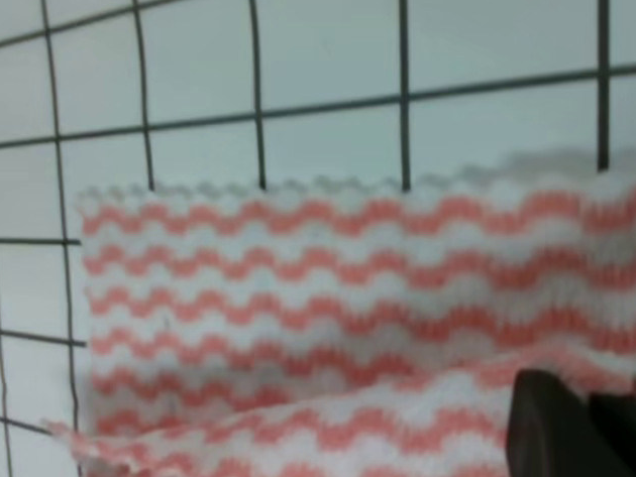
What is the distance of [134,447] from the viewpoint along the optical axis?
0.203m

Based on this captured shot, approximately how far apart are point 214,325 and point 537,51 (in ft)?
0.395

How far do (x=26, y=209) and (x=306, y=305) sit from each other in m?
0.135

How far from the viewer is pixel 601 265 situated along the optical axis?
0.144 metres

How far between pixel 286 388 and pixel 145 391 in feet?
0.192

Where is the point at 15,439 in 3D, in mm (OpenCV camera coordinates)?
(-128, 85, 259)

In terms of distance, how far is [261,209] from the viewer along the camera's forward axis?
7.44 inches

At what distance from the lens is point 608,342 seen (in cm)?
14.5

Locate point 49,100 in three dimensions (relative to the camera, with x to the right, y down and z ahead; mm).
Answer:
(-102, -52, 235)

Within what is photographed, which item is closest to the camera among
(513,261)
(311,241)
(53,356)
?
(513,261)

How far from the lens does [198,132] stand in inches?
7.96

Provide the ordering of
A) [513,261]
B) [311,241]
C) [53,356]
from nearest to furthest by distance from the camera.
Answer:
[513,261] < [311,241] < [53,356]

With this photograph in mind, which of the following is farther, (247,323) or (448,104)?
(247,323)

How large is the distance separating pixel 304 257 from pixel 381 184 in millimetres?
31

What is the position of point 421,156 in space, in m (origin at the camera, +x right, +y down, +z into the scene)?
(0.028, -0.022, 0.165)

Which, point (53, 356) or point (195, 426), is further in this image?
point (53, 356)

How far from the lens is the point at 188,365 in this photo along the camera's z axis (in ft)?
0.661

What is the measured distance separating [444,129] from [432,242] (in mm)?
30

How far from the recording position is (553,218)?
148 millimetres

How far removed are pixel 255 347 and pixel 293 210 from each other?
44 mm

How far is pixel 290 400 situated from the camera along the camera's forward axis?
0.183 m

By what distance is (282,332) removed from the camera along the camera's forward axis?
18.4 cm

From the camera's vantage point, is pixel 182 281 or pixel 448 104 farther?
pixel 182 281
